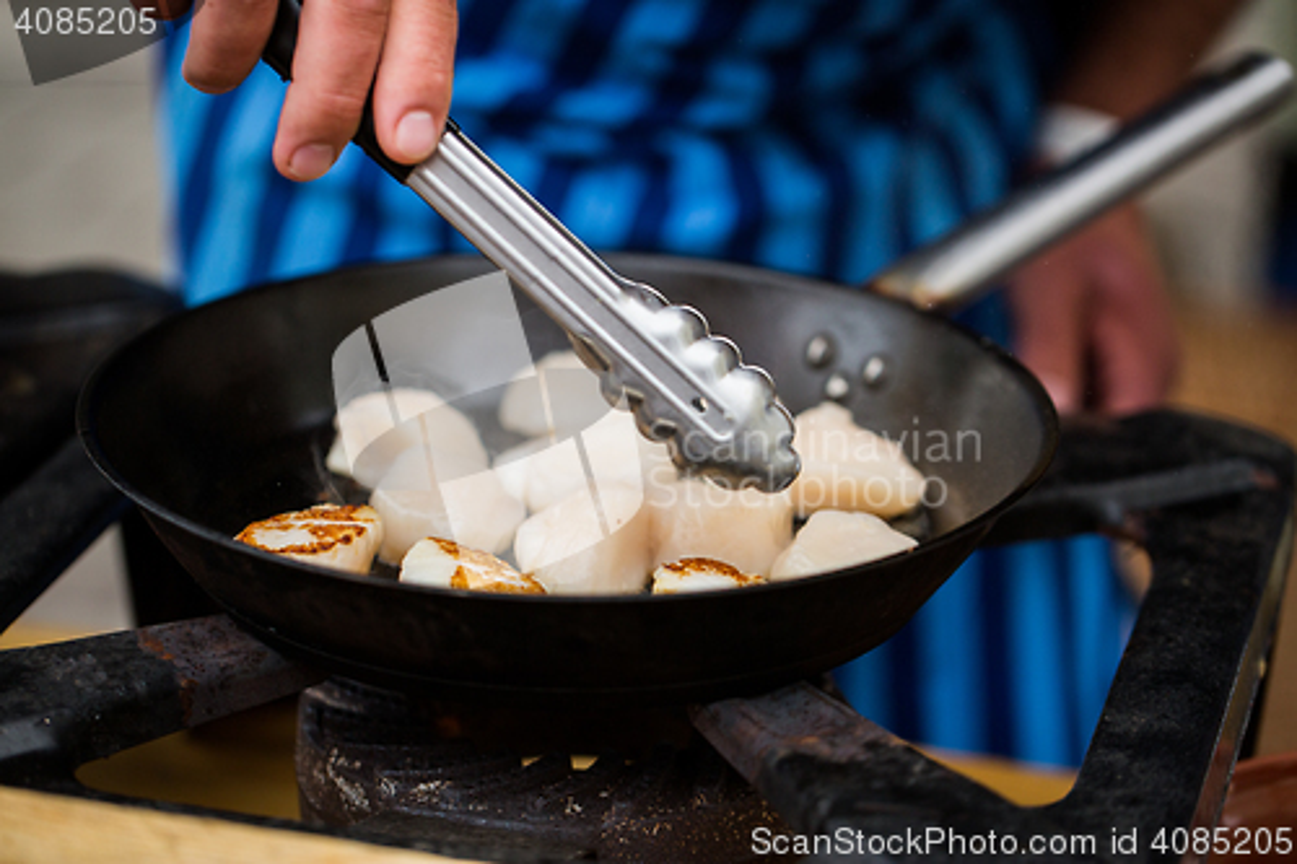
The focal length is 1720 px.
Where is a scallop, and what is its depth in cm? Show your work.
Position in the image: (590, 460)
Opposite edges: (512, 481), (662, 444)
Span in the image = √((662 - 512)² + (481 - 444)²) = 154 px
True span ≈ 4.6 cm
Depth = focal length · true span / span in the image = 1720 · 4.6 / 154 = 51.4 cm
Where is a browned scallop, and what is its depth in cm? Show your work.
Position in the image: (320, 535)
Opposite edges: (237, 535), (382, 538)
Span in the image = √((382 - 237)² + (538 - 535)²) = 145 px
True span ≈ 4.1 cm
Depth = focal length · true span / span in the image = 1720 · 4.1 / 145 = 48.6 cm
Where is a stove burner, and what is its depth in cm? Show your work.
Position in the image: (514, 790)
Opposite edges: (302, 748), (779, 821)
Span in the image = √((779 - 302)² + (821 - 748)²) = 483 px
True span ≈ 13.6 cm
Depth = focal length · true span / span in the image = 1720 · 13.6 / 483 = 48.4 cm
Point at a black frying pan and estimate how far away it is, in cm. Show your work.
Position in the image: (276, 411)
Opposite edges: (162, 535), (1282, 89)
Span in the image = √((1282 - 162)² + (535 - 89)²) = 1206 px
True span ≈ 36.9 cm
Depth = focal length · true span / span in the image = 1720 · 36.9 / 1206 = 52.6 cm
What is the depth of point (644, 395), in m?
0.461
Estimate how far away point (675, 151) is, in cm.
70.5
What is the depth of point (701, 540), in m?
0.504
